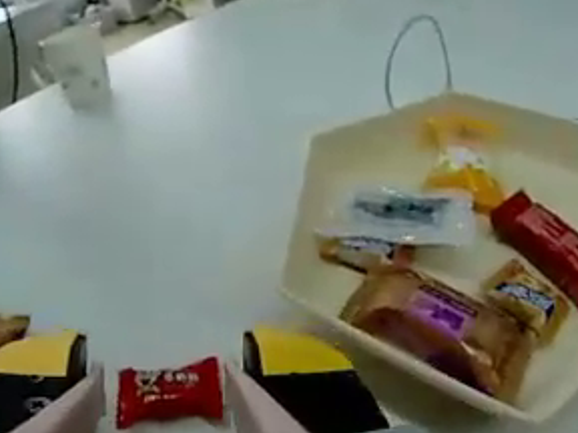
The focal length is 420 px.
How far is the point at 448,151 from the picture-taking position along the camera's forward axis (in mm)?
245

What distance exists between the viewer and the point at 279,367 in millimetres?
97

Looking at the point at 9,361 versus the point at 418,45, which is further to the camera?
the point at 418,45

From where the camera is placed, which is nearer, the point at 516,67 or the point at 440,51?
the point at 516,67

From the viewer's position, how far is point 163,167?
320 mm

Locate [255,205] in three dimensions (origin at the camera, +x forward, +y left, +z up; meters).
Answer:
(0.268, 0.021, 0.007)

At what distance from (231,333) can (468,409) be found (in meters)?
0.12

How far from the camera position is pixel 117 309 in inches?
8.47

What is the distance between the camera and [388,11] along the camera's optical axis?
52.3cm

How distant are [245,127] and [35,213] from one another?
0.618ft

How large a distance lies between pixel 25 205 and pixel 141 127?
5.32 inches

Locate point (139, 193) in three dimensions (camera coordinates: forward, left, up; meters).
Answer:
(0.297, 0.109, 0.016)

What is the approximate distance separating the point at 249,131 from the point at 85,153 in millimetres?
160

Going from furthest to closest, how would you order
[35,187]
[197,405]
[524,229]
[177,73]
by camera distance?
1. [177,73]
2. [35,187]
3. [524,229]
4. [197,405]

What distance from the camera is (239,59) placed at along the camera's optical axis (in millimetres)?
476

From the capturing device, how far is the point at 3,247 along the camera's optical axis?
10.49 inches

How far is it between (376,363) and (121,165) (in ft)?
0.86

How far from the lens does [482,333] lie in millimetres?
154

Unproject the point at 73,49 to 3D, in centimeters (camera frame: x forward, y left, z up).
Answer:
(39.7, 23.3, 18.3)

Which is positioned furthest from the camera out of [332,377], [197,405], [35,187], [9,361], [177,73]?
[177,73]

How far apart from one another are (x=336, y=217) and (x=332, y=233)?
1.3 cm

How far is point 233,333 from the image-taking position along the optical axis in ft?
0.65

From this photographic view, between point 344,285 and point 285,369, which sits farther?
point 344,285
